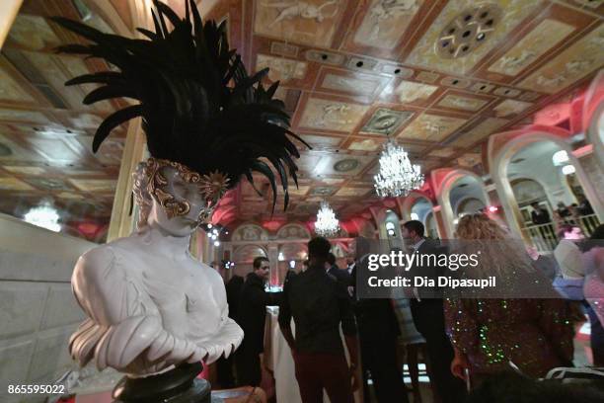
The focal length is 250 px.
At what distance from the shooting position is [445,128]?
253 inches

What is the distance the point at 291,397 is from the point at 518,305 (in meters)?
2.22

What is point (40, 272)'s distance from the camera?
111cm

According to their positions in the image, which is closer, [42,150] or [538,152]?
[42,150]

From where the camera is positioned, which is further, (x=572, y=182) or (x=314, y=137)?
(x=572, y=182)

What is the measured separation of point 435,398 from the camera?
2.25 meters

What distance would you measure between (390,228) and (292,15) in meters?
11.6

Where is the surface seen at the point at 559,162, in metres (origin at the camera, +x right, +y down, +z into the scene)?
(9.20, -1.40, 8.93)

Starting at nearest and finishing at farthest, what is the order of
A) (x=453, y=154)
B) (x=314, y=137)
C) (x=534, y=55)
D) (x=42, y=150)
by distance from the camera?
(x=42, y=150), (x=534, y=55), (x=314, y=137), (x=453, y=154)

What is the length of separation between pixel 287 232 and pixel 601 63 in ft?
45.0

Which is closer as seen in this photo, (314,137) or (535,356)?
(535,356)

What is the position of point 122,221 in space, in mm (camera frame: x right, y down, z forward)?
(-1448, 164, 2018)

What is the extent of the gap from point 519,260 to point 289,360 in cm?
223

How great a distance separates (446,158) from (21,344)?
30.7 feet

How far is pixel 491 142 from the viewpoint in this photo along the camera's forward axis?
6.95 m

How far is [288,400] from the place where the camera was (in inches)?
99.1

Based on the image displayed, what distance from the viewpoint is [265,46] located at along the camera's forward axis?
382 cm

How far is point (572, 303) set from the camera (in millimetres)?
1413

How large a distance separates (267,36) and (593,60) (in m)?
5.87

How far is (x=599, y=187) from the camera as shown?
5297 millimetres

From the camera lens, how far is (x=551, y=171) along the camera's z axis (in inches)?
400

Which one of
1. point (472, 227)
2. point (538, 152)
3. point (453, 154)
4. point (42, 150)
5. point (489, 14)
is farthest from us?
point (538, 152)

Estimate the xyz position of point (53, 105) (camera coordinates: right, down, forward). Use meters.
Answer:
(-1.36, -0.53, 1.37)
